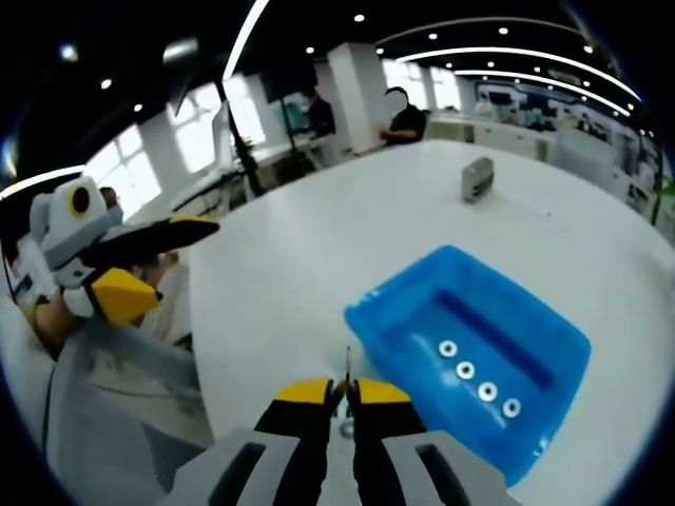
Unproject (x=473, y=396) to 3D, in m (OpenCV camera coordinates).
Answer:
(0.102, 0.097, 0.130)

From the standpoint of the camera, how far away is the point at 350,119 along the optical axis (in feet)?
11.351

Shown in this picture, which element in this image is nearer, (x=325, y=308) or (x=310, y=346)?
(x=310, y=346)

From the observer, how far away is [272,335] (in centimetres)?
22.8

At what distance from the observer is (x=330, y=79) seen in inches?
130.18

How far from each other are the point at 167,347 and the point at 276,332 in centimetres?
14.2

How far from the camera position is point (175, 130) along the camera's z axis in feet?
8.068

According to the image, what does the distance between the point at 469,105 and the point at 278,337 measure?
7.077 metres

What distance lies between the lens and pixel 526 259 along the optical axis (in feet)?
0.725

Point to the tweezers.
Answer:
(348, 364)

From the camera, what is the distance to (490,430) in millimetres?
103

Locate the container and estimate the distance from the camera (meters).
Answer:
(392, 316), 0.192 meters

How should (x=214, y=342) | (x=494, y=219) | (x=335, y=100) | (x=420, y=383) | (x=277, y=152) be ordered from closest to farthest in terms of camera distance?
(x=420, y=383), (x=214, y=342), (x=494, y=219), (x=277, y=152), (x=335, y=100)

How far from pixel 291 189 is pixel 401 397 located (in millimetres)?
660

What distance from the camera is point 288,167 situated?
7.579ft

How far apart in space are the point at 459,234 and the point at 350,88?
4.071 meters

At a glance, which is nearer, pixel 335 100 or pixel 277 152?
pixel 277 152

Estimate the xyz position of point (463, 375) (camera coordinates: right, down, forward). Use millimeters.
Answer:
(98, 84, 144)

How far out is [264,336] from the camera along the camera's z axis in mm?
228
